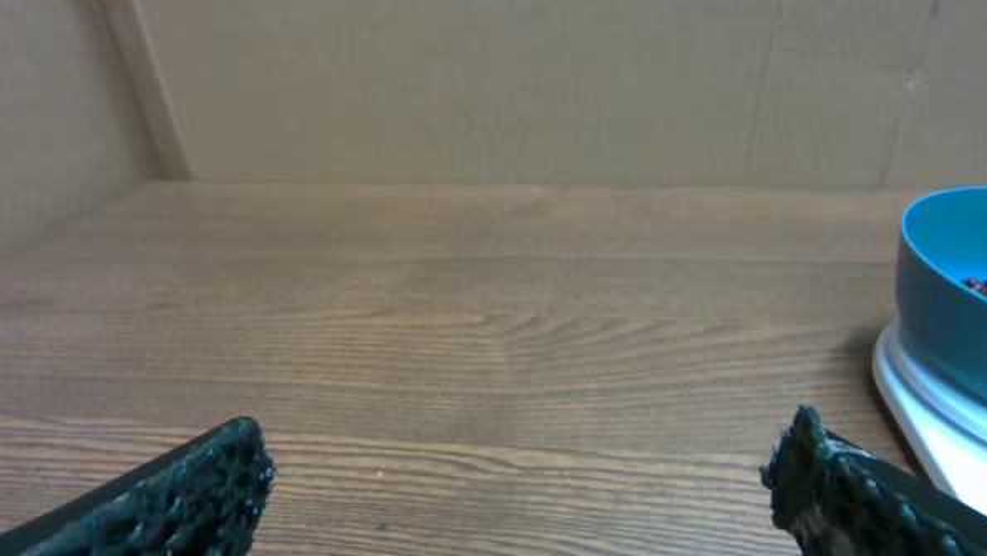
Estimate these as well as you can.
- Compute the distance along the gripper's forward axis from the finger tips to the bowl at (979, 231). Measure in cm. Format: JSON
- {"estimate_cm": 23.9}
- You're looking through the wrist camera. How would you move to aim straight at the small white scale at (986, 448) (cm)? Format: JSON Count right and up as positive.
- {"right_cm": 22.0, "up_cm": -12.4}
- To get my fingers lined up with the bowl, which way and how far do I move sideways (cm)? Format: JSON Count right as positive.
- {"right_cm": 28.1}
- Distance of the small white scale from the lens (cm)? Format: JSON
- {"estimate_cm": 25.8}
